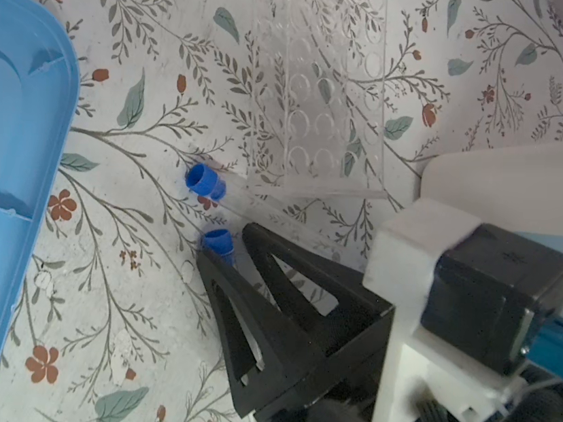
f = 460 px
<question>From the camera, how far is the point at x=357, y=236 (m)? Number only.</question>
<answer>0.360</answer>
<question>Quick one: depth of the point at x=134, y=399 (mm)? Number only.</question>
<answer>248</answer>
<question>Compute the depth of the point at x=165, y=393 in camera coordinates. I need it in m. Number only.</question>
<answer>0.262</answer>
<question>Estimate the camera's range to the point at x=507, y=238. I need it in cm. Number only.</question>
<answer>18.6</answer>
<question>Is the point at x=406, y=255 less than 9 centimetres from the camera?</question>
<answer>no</answer>
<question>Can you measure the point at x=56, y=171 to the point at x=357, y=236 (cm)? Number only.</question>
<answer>22.5</answer>
